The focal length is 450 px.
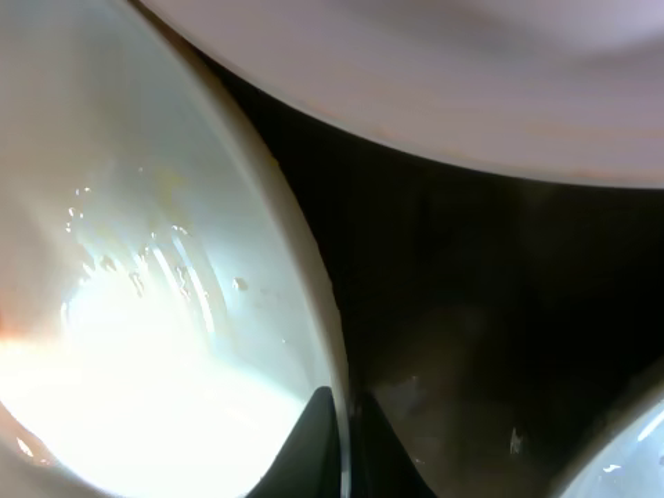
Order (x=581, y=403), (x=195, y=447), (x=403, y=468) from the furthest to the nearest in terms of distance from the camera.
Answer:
(x=195, y=447) > (x=581, y=403) > (x=403, y=468)

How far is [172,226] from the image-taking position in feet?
0.325

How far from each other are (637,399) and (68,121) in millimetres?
130

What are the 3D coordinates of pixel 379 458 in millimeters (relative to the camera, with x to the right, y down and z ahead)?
(7, 30, 64)

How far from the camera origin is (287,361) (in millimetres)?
98

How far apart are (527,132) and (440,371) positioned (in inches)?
1.98

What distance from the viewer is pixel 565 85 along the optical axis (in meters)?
0.064

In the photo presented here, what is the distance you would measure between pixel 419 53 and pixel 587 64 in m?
0.024

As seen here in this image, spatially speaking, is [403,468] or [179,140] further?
[179,140]

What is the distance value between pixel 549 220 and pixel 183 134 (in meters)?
0.070

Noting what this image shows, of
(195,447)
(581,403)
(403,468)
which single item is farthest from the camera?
(195,447)

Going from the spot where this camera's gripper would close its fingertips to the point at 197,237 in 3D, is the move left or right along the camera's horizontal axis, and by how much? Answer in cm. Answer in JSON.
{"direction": "left", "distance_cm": 3.1}

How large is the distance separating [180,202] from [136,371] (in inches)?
2.10

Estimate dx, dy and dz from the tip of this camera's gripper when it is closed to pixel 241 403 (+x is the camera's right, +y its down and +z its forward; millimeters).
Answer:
(-24, 3, 14)

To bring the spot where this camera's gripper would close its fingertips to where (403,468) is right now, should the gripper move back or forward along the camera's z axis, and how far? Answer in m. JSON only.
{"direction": "back", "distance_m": 0.034}

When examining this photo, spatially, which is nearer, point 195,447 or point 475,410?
point 475,410

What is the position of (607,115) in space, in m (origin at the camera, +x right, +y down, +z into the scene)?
(0.040, -0.019, 0.063)

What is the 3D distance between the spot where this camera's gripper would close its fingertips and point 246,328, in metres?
0.028

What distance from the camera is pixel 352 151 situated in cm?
8.3

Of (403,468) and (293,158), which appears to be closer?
(403,468)

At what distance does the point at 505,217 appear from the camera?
0.077 metres

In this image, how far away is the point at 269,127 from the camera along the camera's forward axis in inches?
3.41

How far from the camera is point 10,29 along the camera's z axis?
0.335 ft

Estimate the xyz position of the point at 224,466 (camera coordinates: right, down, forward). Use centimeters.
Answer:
(-2.9, 5.8, 12.1)

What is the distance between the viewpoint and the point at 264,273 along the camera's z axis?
0.305 ft

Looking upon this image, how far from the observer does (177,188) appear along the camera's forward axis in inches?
3.74

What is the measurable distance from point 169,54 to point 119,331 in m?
0.071
